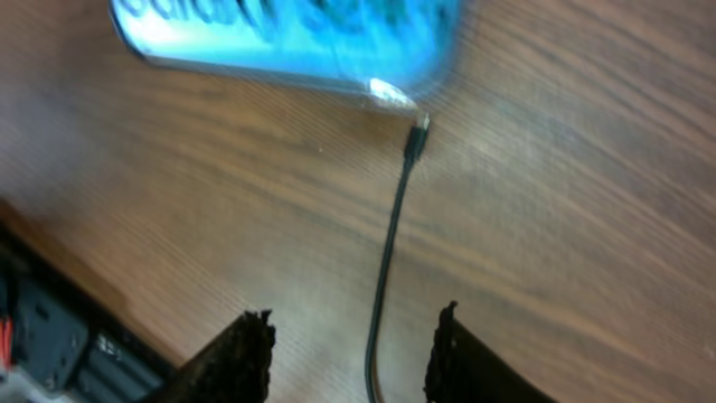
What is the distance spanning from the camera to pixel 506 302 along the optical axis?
227 millimetres

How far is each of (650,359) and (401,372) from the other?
14.8 cm

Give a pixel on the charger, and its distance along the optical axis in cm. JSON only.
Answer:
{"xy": [392, 240], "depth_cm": 24.2}

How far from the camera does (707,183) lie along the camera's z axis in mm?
201

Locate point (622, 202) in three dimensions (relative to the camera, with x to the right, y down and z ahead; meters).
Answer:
(0.157, 0.001, 0.210)

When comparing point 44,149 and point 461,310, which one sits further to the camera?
point 44,149

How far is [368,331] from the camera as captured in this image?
0.248 m

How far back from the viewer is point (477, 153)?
0.746ft

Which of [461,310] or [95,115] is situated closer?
[461,310]

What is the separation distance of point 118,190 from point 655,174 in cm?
37.2

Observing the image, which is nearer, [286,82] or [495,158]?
[495,158]

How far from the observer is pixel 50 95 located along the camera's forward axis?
0.301 meters

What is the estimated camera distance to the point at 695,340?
8.08 inches

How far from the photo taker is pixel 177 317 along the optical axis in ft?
0.923

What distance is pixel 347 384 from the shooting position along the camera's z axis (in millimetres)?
253

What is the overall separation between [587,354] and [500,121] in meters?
0.151

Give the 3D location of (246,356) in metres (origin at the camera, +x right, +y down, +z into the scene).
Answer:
(-0.022, 0.032, 0.074)

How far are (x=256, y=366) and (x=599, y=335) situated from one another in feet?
0.723
